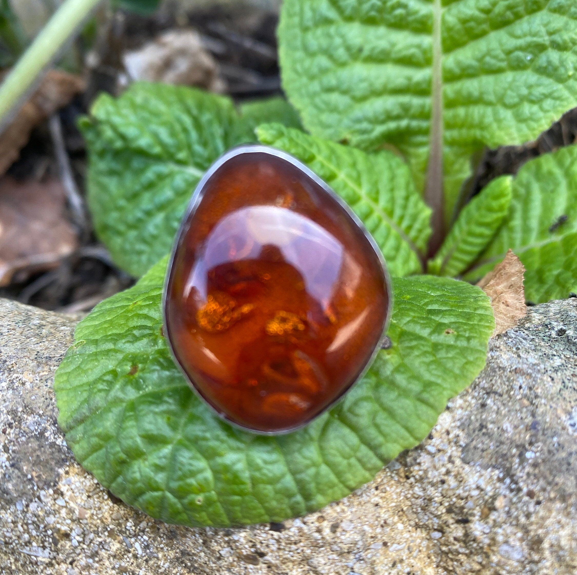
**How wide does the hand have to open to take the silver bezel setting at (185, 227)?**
Close to 0.025 metres.

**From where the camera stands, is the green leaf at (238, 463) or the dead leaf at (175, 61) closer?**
The green leaf is closest.

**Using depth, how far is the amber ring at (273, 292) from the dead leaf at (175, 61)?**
Somewhere around 0.120 metres.

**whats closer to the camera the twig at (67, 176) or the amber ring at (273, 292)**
The amber ring, by the look of it.

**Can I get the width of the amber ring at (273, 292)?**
Around 0.024 metres, I'd say.

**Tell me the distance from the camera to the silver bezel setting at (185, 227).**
Maybe 0.092 metres.

